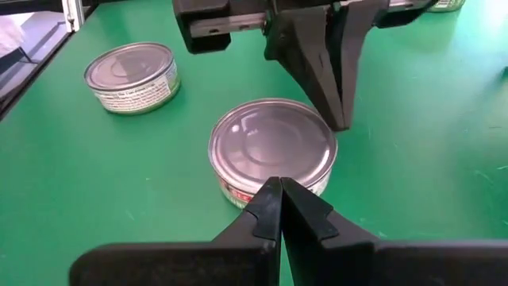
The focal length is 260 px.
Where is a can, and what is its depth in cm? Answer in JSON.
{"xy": [274, 141], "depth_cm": 15.4}
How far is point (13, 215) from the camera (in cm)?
18.6
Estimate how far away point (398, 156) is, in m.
0.201
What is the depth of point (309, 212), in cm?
7.2
